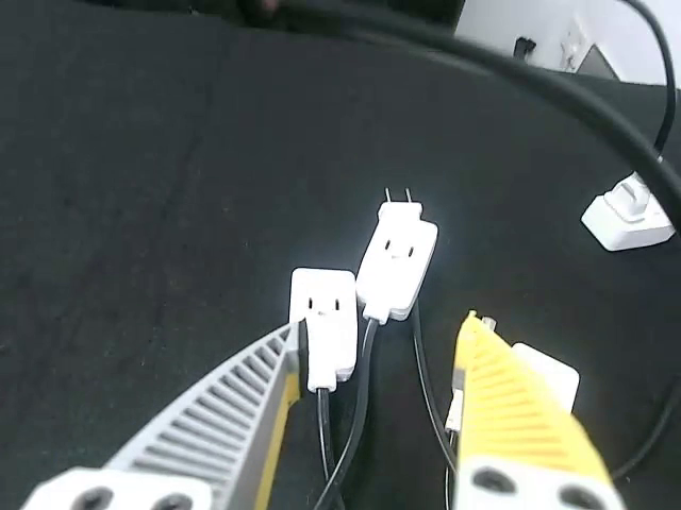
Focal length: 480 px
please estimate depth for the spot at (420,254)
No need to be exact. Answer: About 23 cm from the camera.
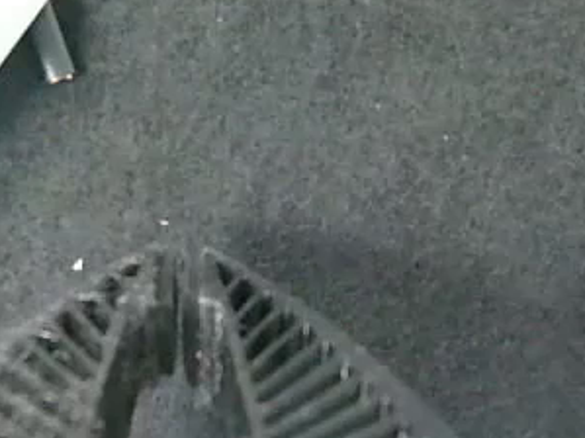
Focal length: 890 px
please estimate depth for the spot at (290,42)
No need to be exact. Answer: About 13 cm from the camera.
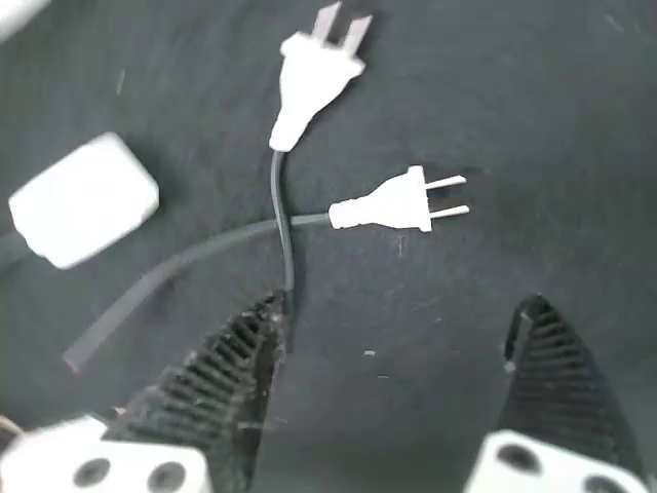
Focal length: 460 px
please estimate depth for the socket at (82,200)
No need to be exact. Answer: About 17 cm from the camera.
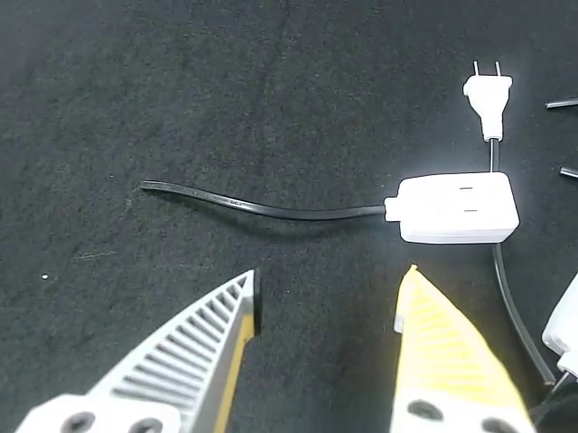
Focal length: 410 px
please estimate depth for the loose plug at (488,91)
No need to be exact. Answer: About 23 cm from the camera.
